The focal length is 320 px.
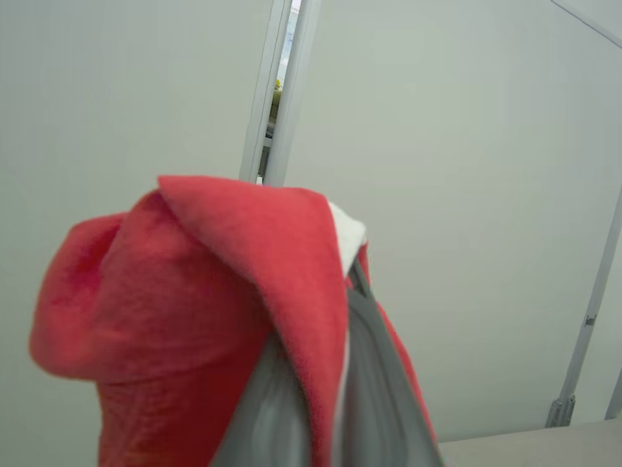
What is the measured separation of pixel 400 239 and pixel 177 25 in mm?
552

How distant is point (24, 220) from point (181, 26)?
0.361m

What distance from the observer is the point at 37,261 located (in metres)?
0.478

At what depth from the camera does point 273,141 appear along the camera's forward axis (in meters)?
0.560

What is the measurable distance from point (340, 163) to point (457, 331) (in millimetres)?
545

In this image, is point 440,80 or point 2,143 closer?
point 2,143

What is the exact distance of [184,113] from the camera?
506 mm

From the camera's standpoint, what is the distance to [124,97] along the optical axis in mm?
474

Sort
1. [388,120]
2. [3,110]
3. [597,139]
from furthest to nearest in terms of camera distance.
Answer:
[597,139] → [388,120] → [3,110]

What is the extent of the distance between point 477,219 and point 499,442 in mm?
471

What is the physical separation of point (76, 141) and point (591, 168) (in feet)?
4.015

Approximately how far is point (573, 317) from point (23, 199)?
1336 mm

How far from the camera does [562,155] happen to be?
0.798 metres

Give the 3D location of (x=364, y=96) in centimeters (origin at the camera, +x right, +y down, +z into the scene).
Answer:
(10.0, -25.6, 58.7)

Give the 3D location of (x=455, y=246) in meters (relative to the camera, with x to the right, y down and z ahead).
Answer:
(0.346, 0.030, 0.741)

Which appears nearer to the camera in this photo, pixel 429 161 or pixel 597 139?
pixel 429 161

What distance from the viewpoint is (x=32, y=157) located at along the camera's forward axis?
1.480 ft

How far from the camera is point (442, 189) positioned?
692mm

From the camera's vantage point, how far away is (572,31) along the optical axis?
71.7 centimetres

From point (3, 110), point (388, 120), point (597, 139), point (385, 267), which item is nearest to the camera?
point (3, 110)

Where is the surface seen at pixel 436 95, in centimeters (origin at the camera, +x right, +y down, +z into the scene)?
(25.8, -28.4, 63.4)

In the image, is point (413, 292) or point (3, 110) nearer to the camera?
point (3, 110)

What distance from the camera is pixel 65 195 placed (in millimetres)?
475
